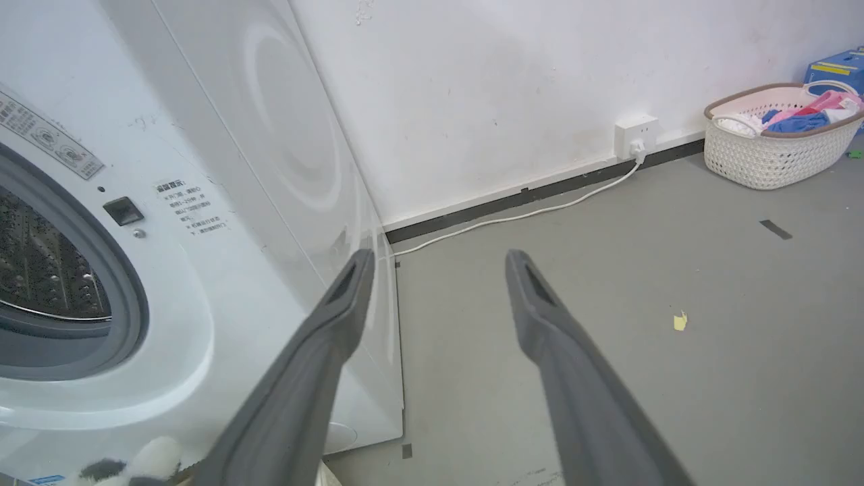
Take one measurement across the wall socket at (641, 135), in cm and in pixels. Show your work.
True span ≈ 11.2 cm
Opposite edges: (614, 141), (658, 132)
Span in the image = √((658 - 614)² + (141 - 132)²) = 45 px
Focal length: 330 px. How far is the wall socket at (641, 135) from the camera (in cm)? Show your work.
Depth = focal length · true span / span in the image = 330 · 11.2 / 45 = 82.1 cm
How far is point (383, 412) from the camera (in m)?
0.456
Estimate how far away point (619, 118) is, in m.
0.819
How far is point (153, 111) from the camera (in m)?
0.208
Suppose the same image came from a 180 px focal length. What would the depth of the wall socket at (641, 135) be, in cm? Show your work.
Depth = focal length · true span / span in the image = 180 · 11.2 / 45 = 44.8 cm
